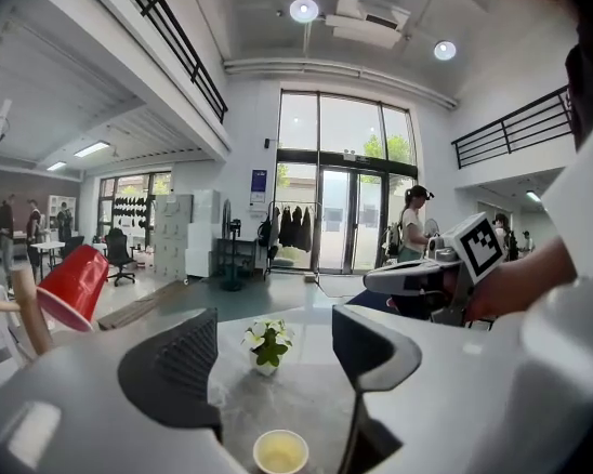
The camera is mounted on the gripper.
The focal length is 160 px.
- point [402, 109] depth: 355 cm
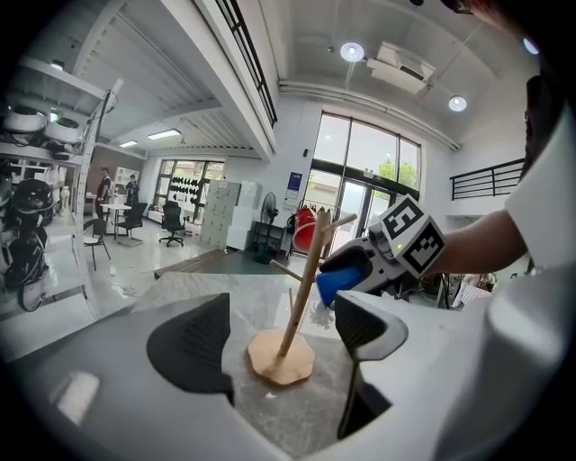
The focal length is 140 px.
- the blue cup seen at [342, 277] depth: 20 cm
